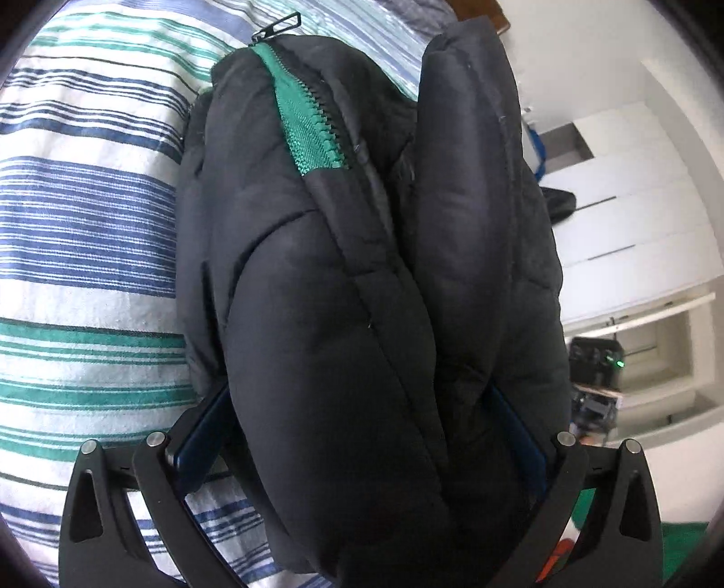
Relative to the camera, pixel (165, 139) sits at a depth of 9.5 cm.
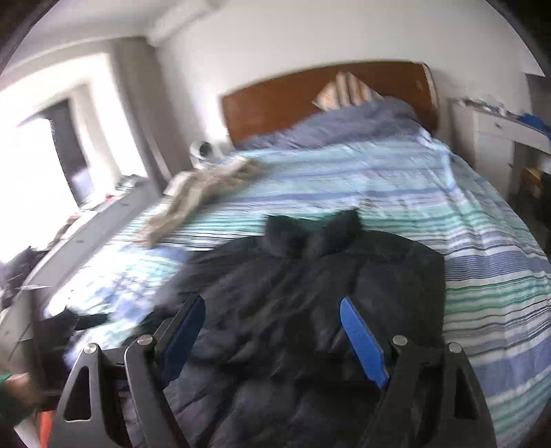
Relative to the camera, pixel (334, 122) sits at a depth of 113.8 cm.
